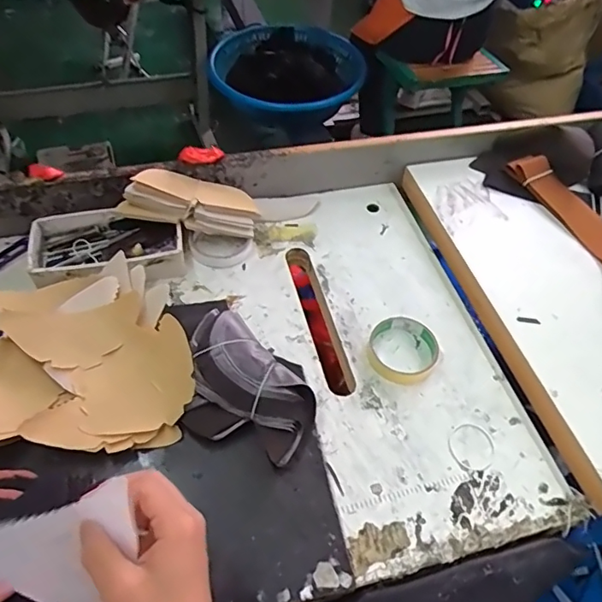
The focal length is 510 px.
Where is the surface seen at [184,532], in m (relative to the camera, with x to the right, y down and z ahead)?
(-0.073, 0.144, 0.319)

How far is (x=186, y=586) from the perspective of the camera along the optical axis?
300 millimetres

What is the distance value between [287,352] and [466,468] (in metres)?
0.238

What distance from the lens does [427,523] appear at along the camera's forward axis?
0.509m

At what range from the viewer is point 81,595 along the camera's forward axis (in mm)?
343

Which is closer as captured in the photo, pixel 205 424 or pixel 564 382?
pixel 205 424

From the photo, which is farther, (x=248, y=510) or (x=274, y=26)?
(x=274, y=26)

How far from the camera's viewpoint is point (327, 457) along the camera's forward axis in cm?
54.5

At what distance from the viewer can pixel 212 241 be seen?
2.376 feet

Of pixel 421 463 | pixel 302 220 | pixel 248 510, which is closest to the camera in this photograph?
pixel 248 510

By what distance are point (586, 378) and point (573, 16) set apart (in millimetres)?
1882

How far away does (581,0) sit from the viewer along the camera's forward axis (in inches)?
73.74

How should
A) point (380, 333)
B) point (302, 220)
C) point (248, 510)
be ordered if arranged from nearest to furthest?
point (248, 510), point (380, 333), point (302, 220)

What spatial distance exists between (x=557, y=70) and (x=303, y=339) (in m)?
2.086

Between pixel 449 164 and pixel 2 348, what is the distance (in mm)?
676

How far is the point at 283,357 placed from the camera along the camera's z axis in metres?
0.619

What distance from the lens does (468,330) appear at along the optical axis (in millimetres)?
659

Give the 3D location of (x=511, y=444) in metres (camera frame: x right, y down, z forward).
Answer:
(0.233, 0.159, 0.567)

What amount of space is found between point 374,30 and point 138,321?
4.750ft

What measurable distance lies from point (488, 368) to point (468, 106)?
1.896m

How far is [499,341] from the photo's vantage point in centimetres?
63.3

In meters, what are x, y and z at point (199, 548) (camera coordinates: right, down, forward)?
(-0.063, 0.153, 0.317)
